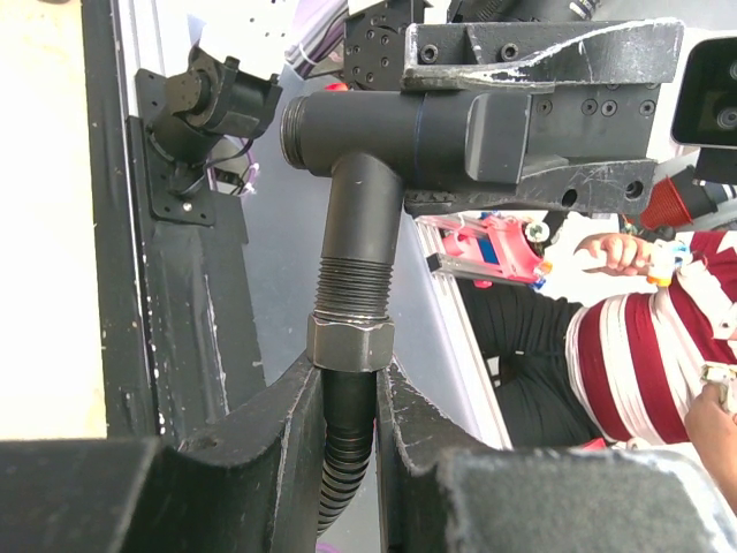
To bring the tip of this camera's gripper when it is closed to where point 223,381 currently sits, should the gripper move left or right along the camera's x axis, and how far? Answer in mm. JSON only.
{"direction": "left", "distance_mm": 140}

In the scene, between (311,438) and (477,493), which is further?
(311,438)

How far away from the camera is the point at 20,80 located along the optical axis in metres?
0.418

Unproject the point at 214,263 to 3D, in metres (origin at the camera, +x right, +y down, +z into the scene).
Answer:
(-0.175, -0.018, 0.486)

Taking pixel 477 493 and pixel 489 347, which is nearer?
pixel 477 493

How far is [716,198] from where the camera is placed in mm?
1938

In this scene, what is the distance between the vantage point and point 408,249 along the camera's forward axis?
0.793m

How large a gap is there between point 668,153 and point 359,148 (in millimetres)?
157

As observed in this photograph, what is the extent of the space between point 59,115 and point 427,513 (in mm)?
538

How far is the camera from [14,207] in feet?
1.212

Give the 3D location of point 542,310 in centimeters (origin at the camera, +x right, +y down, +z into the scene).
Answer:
(42.9, 7.8, 115.0)

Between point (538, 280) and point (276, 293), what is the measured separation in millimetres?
761

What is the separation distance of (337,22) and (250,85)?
366mm

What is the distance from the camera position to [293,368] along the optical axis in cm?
11.7

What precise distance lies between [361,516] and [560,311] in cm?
85.4

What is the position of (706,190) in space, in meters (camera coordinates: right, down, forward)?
(1.450, -0.393, 1.947)

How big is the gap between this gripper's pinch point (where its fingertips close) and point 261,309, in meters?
0.378

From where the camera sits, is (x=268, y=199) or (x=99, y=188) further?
(x=268, y=199)

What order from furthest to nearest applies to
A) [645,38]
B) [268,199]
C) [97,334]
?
[268,199]
[97,334]
[645,38]

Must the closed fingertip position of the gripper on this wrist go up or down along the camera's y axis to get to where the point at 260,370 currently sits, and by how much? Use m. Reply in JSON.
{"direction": "down", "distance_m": 0.070}

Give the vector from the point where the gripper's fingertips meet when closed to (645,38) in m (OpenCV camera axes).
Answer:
(0.104, -0.110, 0.010)

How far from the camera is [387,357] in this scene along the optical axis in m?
0.121

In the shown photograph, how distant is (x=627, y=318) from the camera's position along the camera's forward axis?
100.4 centimetres

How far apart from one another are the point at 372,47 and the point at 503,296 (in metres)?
0.910

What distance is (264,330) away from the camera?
1.627 feet

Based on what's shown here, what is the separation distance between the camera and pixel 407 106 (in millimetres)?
111

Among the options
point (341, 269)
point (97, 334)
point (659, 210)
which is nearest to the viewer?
point (341, 269)
